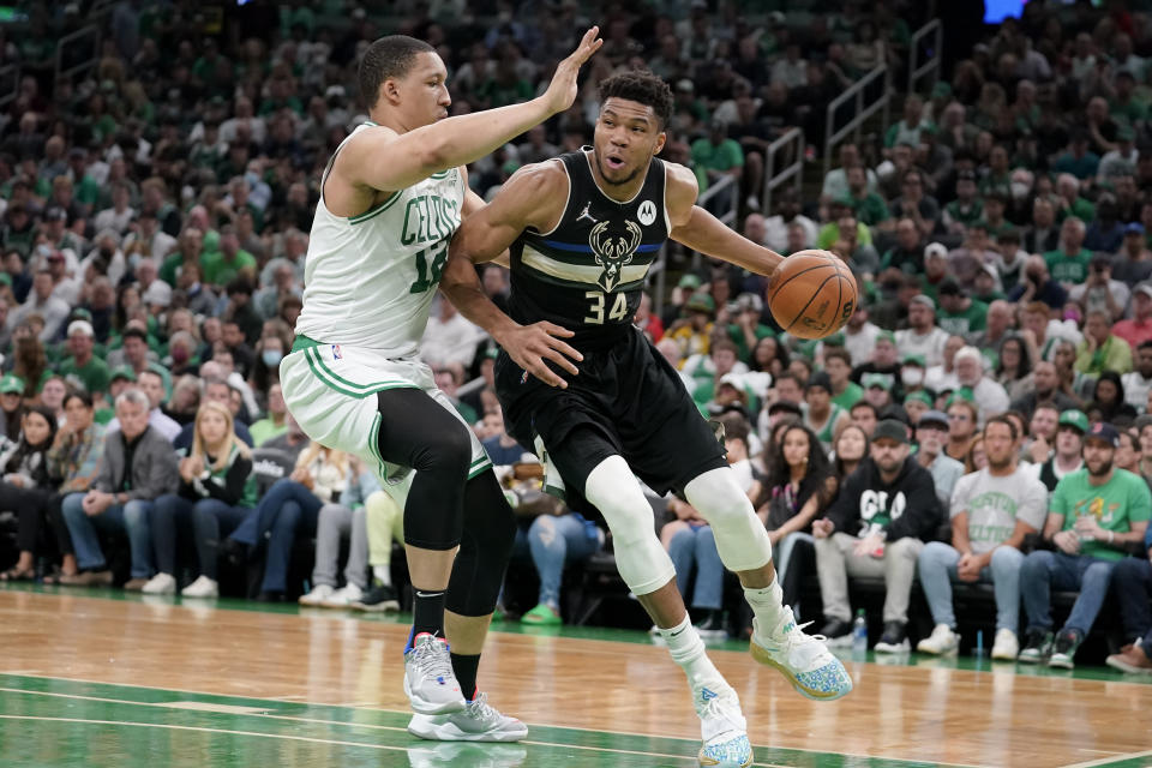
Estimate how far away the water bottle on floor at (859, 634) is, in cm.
959.4
